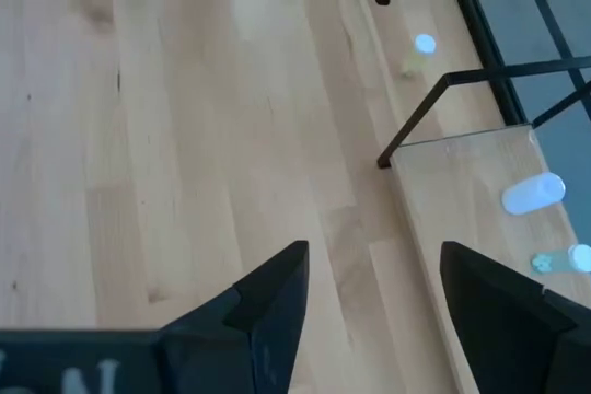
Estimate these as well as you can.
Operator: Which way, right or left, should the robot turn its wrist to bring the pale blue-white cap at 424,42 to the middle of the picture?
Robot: right
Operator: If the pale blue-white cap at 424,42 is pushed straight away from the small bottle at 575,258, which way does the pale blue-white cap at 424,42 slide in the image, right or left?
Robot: left
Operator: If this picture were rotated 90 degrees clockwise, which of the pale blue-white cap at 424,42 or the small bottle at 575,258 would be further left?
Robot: the small bottle
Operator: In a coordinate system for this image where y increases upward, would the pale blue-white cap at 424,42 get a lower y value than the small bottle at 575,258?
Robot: no
